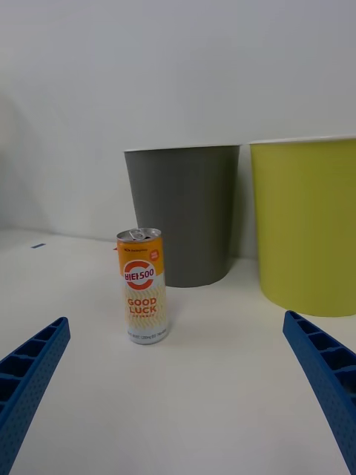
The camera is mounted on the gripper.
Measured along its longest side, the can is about 5.5 inches.
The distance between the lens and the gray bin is 17.8 inches.
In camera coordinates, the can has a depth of 12.9 inches.
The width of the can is 1.9 inches.
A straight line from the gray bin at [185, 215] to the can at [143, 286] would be 6.4 inches long.
